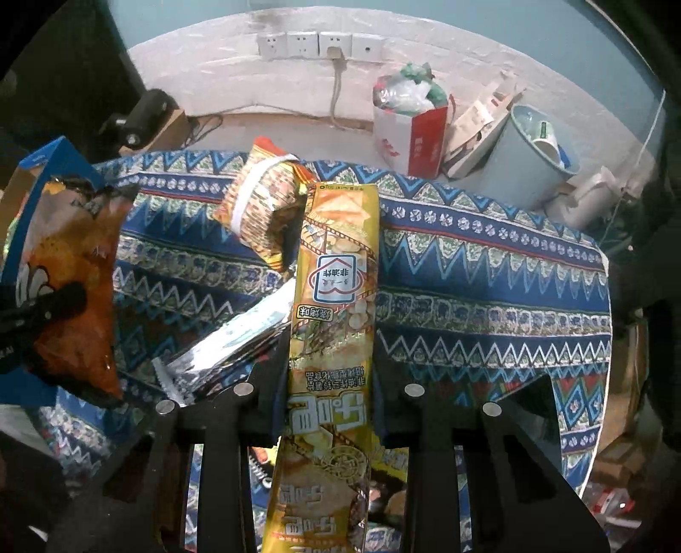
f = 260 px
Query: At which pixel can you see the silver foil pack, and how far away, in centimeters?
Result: x=230, y=345, 17.3 centimetres
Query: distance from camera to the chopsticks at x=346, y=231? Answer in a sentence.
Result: This photo doesn't show any chopsticks.
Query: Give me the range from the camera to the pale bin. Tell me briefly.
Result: Roughly 41.9 centimetres from the viewpoint.
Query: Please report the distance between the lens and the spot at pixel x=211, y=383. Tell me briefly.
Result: Estimated at 16.9 centimetres.
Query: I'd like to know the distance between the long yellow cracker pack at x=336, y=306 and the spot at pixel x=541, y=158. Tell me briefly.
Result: approx 61.1 centimetres
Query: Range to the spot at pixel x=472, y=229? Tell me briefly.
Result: Roughly 20.5 centimetres from the viewpoint.
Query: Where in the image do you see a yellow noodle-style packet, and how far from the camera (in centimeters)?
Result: x=264, y=209, 17.1 centimetres
